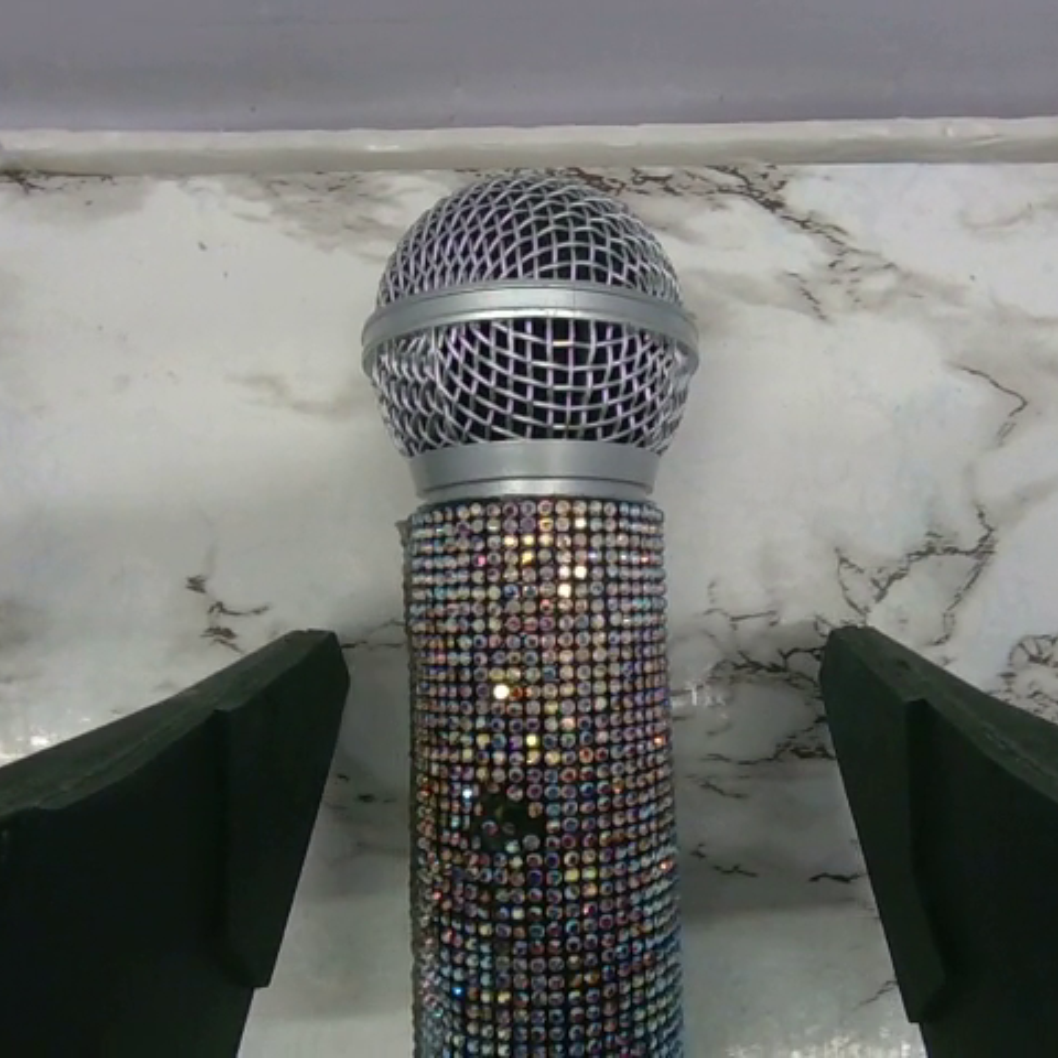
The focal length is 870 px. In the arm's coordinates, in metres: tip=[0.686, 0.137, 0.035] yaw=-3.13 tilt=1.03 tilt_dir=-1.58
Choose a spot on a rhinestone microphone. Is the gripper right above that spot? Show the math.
Rhinestone microphone: pixel (530, 340)
Where the gripper would land: (581, 648)
Gap right in the picture ~ -0.007 m
Gap up in the picture ~ 0.039 m
Picture right, in the arm's axes = (cos(yaw), sin(yaw)) = (cos(-3.13), sin(-3.13)) = (-1.000, -0.012)
Picture up, in the arm's axes = (-sin(yaw), cos(yaw)) = (0.012, -1.000)
Move = gap right * picture right + gap up * picture up = -0.007 * (-1.000, -0.012) + 0.039 * (0.012, -1.000) = (0.007, -0.039) m
New position = tip + move = (0.686, 0.137) + (0.007, -0.039) = (0.693, 0.098) m
Distance to move = sqrt(0.007**2 + (-0.039)**2) = 0.040 m
Lined up (within 0.02 m)? 0.040 >= 0.02, so no
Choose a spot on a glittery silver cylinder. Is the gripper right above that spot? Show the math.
Glittery silver cylinder: pixel (545, 876)
Where the gripper would land: (581, 648)
Gap right in the picture ~ -0.004 m
Gap up in the picture ~ -0.030 m
Picture right, in the arm's axes = (cos(yaw), sin(yaw)) = (cos(-3.13), sin(-3.13)) = (-1.000, -0.012)
Picture up, in the arm's axes = (-sin(yaw), cos(yaw)) = (0.012, -1.000)
Move = gap right * picture right + gap up * picture up = -0.004 * (-1.000, -0.012) + (-0.030) * (0.012, -1.000) = (0.004, 0.030) m
New position = tip + move = (0.686, 0.137) + (0.004, 0.030) = (0.690, 0.167) m
Distance to move = sqrt(0.004**2 + 0.030**2) = 0.030 m
Lined up (within 0.02 m)? 0.030 >= 0.02, so no
